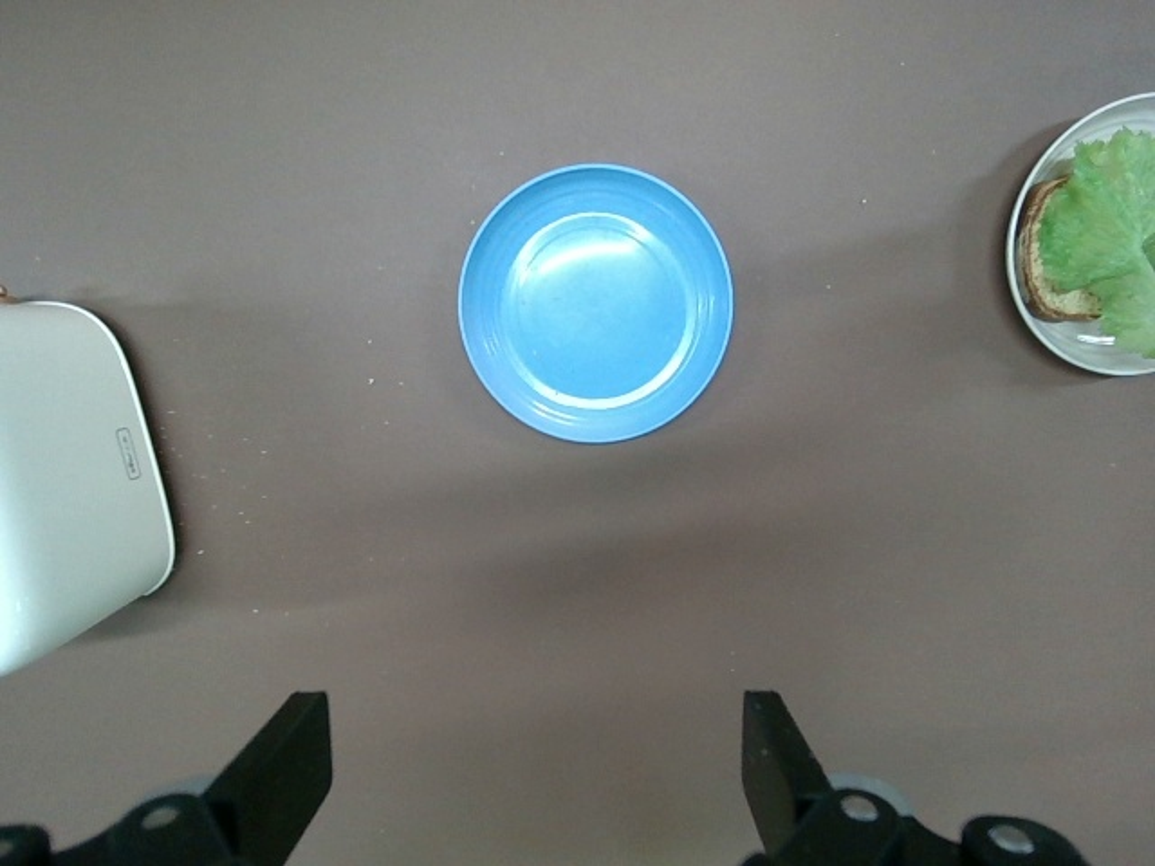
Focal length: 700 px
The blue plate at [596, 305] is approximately 20 cm in width.
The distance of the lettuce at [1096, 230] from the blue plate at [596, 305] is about 35 cm.
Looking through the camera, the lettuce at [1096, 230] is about 48 cm away.
